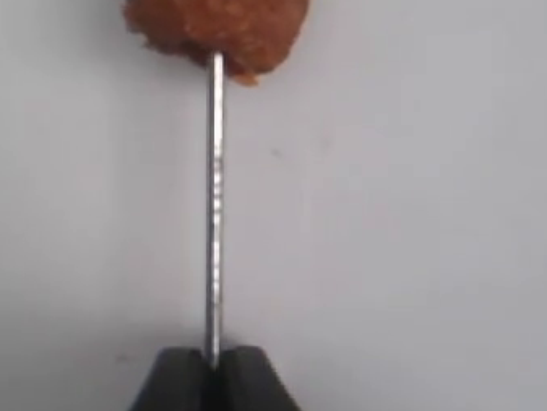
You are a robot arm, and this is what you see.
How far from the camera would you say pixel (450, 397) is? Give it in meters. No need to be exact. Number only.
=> 0.11
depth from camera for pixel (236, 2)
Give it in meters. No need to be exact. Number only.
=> 0.10
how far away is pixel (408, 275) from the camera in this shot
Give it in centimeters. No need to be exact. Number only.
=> 11
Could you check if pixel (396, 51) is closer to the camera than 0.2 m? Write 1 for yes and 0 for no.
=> 1
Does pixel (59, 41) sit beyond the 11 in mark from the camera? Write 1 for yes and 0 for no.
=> 0
